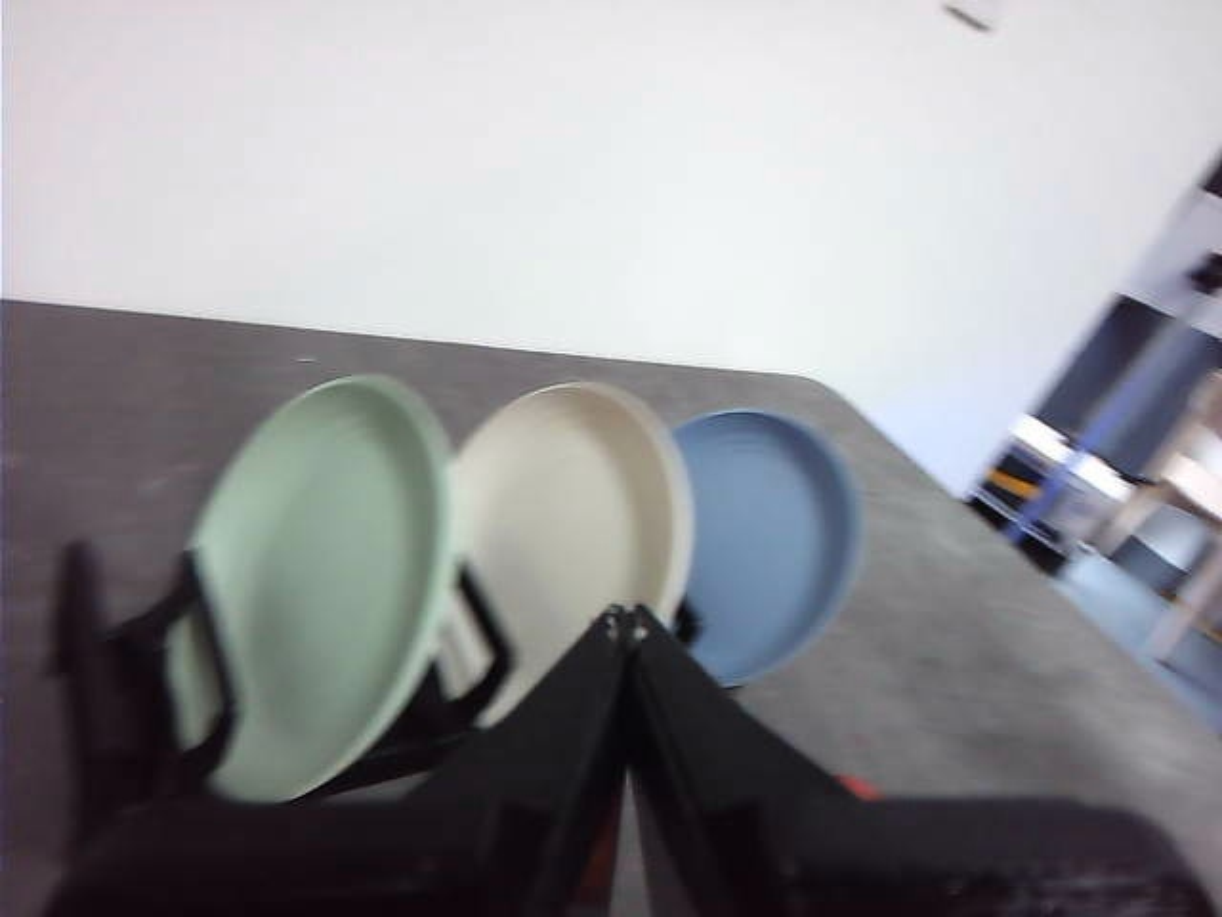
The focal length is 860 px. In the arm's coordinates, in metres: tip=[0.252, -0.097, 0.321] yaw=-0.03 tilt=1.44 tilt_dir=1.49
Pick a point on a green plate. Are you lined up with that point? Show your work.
Green plate: pixel (316, 572)
Where the gripper would land if it went straight down: below the image
Offset right in the image: about -0.082 m
Offset up in the image: about 0.253 m
Image right, in the arm's axes = (cos(yaw), sin(yaw)) = (cos(-0.03), sin(-0.03)) = (1.000, -0.030)
Image up, in the arm's axes = (-sin(yaw), cos(yaw)) = (0.030, 1.000)
Move = offset right * image right + offset up * image up = -0.082 * (1.000, -0.030) + 0.253 * (0.030, 1.000) = (-0.074, 0.255) m
New position = tip + move = (0.252, -0.097) + (-0.074, 0.255) = (0.178, 0.158) m
Distance to move = sqrt((-0.074)^2 + 0.255^2) = 0.266 m
Lined up (within 0.02 m)? 0.266 >= 0.02, so no
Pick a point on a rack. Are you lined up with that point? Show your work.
Rack: pixel (136, 686)
Where the gripper would land if it went straight down: below the image
Offset right in the image: about -0.142 m
Offset up in the image: about 0.213 m
Image right, in the arm's axes = (cos(yaw), sin(yaw)) = (cos(-0.03), sin(-0.03)) = (1.000, -0.030)
Image up, in the arm's axes = (-sin(yaw), cos(yaw)) = (0.030, 1.000)
Move = offset right * image right + offset up * image up = -0.142 * (1.000, -0.030) + 0.213 * (0.030, 1.000) = (-0.136, 0.217) m
New position = tip + move = (0.252, -0.097) + (-0.136, 0.217) = (0.116, 0.120) m
Distance to move = sqrt((-0.136)^2 + 0.217^2) = 0.256 m
Lined up (within 0.02 m)? 0.256 >= 0.02, so no
